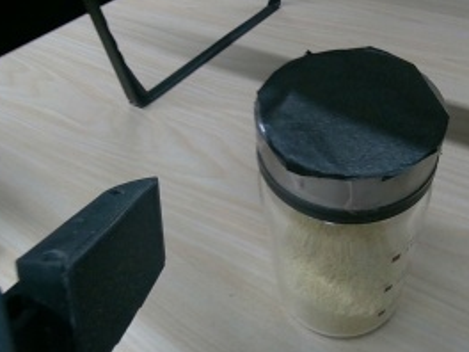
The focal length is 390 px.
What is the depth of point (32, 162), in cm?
26.4
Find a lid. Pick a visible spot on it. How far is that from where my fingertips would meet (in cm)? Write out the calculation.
Where the fingertips would meet: at (323, 193), depth ≈ 11.2 cm
Lid: at (352, 116), depth ≈ 10.4 cm
Ahead = object depth − fingertip depth = 10.4 − 11.2 = -0.8 cm
Right of the fingertips ≈ 0.7 cm
Down from the fingertips ≈ -2.1 cm
Total distance = √(ahead² + right² + down²) = √((-0.8)² + 0.7² + (-2.1)²) = 2.4 cm
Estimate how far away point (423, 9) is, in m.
0.383
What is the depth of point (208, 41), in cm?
36.6
